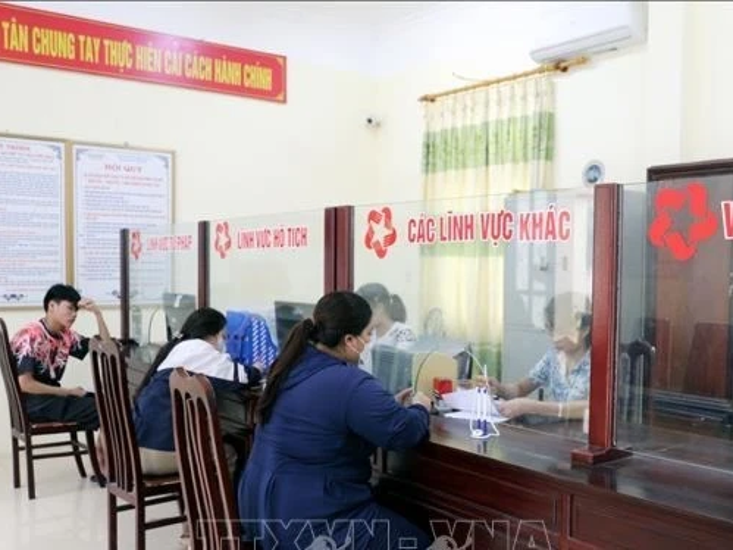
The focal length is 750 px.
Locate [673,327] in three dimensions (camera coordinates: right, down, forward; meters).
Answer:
(1.13, 0.19, 2.73)

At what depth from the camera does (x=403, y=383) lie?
8.21 feet

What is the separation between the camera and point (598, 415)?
1825 mm

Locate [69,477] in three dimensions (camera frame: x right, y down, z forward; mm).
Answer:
(-1555, 1059, 3938)

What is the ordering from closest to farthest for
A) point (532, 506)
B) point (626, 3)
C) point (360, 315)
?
point (532, 506) < point (360, 315) < point (626, 3)

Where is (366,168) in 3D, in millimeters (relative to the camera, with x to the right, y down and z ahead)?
(1, -821, 5758)

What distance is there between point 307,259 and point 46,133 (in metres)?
2.38

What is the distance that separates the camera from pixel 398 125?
556cm

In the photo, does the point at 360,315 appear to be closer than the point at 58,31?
Yes

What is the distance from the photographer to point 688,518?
4.66 feet

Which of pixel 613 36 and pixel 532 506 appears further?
pixel 613 36

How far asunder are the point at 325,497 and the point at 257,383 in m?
0.94

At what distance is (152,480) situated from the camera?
2647 mm

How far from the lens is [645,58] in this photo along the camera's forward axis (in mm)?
3951

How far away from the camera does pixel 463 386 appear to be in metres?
2.32

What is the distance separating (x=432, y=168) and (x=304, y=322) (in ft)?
10.8

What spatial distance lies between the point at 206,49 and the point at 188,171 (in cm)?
81

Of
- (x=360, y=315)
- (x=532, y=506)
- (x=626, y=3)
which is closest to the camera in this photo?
(x=532, y=506)

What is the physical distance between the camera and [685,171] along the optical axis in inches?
132

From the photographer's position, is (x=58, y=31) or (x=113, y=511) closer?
(x=113, y=511)

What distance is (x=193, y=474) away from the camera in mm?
2048

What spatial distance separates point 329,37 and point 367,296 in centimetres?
331

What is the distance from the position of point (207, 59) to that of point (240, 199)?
37.3 inches
